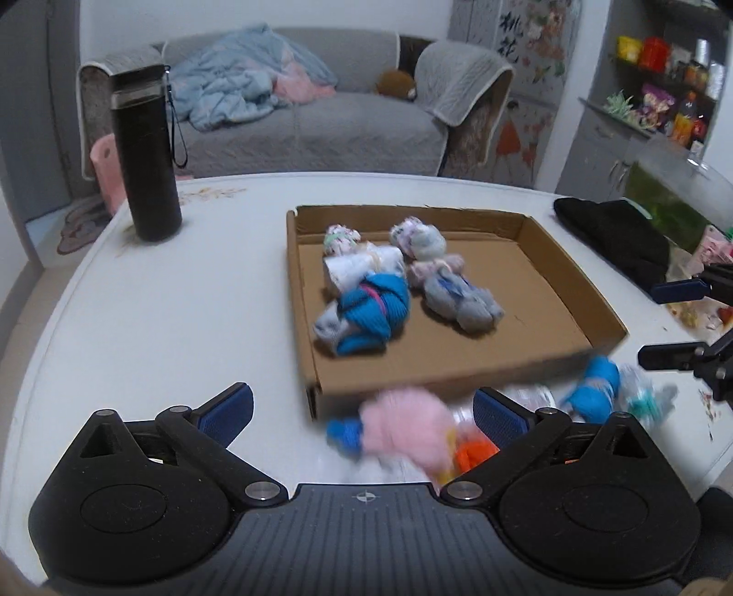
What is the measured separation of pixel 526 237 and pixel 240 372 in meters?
0.402

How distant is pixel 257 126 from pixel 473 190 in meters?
0.851

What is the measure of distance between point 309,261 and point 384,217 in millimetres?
108

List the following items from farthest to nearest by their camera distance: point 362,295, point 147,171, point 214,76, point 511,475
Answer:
point 214,76 → point 147,171 → point 362,295 → point 511,475

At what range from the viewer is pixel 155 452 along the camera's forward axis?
7.7 centimetres

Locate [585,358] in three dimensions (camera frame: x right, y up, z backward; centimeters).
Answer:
(21.7, -4.6, -28.5)

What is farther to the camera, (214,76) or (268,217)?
(214,76)

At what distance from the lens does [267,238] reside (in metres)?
0.405

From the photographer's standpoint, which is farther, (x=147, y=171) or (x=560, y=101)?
(x=560, y=101)

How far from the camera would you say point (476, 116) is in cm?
117.0

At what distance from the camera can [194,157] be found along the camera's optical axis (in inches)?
39.87

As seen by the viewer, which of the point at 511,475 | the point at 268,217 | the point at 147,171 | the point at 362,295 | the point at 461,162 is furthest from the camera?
the point at 461,162

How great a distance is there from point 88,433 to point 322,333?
0.708 feet

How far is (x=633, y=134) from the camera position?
3.204ft

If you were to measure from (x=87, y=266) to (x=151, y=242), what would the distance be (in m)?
0.098

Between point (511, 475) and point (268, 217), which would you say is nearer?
point (511, 475)

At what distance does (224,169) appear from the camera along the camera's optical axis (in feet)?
3.532

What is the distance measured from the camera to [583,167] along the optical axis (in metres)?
1.329

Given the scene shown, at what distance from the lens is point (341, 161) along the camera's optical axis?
3.858 ft

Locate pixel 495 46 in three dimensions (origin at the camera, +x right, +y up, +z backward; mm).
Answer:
(580, 1184, -1103)

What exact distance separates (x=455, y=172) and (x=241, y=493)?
1.501 m

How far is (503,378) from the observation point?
26.1 cm

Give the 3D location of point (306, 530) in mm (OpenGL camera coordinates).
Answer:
(-10, -36, -48)
